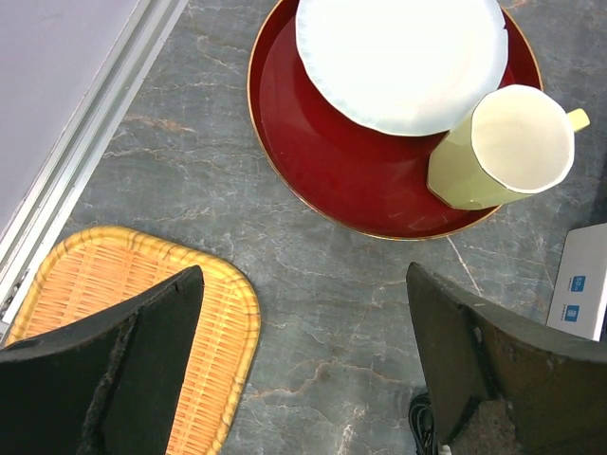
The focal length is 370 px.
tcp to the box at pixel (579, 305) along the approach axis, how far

8.1 cm along the approach axis.

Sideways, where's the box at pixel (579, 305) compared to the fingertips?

25.2 cm to the right to line up with the box at pixel (579, 305).

